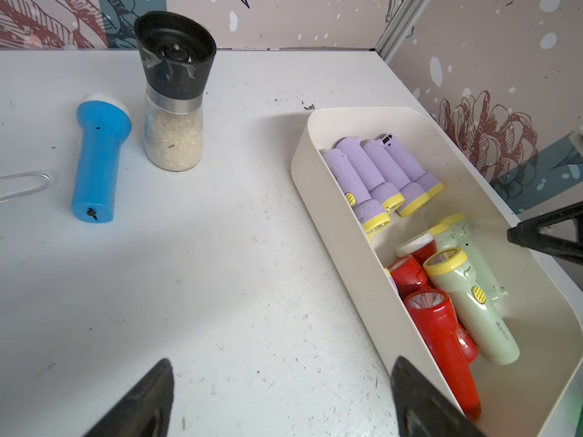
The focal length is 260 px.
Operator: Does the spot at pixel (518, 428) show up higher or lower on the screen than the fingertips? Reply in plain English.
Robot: In the photo, the spot at pixel (518, 428) appears lower than the fingertips.
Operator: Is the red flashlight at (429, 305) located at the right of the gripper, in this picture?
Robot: yep
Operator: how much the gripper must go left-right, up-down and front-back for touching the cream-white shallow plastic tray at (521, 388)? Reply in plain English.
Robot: To get to the cream-white shallow plastic tray at (521, 388): 0.255 meters right, 0.183 meters down and 0.106 meters forward.
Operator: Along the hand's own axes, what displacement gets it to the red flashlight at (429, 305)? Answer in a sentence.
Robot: The fingertips will meet the red flashlight at (429, 305) after a gripper-frame move of 0.151 meters right, 0.102 meters down and 0.135 meters forward.
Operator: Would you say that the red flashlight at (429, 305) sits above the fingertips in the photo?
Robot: Yep.
